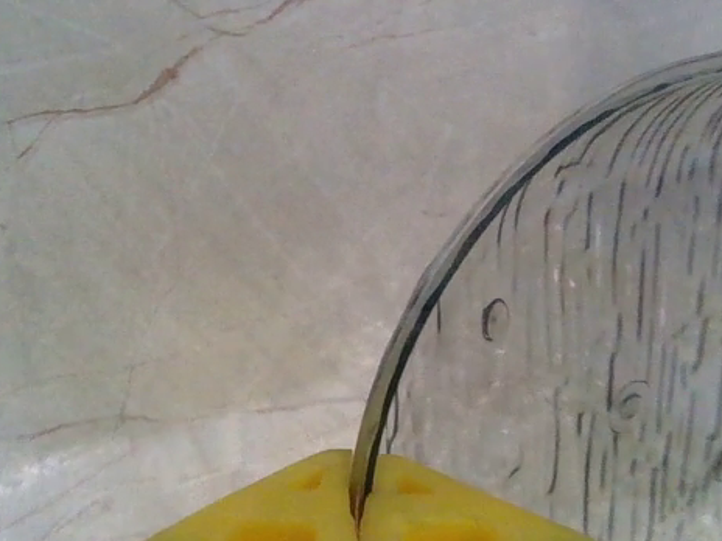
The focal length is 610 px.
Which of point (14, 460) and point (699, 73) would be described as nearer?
point (14, 460)

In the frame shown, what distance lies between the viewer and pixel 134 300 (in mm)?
98

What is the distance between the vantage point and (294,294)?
10.6 cm

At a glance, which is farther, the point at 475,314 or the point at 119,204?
the point at 475,314

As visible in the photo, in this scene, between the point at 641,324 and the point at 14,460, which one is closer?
the point at 14,460

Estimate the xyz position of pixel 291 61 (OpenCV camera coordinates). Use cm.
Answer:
(-1.1, -3.3, 9.5)

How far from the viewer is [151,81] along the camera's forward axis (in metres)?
0.09

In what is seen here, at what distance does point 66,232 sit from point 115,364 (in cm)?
2.3

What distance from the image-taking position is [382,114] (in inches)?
4.02

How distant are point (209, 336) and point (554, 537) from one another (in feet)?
0.20

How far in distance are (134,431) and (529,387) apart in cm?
7.6

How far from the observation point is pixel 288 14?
0.09 meters

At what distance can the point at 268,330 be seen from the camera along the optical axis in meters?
0.11

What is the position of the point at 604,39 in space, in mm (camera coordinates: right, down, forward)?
(45, -43, 111)

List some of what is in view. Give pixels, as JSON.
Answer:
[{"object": "clear ribbed plate", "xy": [643, 319]}]

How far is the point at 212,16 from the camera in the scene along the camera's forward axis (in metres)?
0.09

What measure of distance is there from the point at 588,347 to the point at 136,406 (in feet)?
0.30

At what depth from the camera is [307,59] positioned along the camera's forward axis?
9.6cm
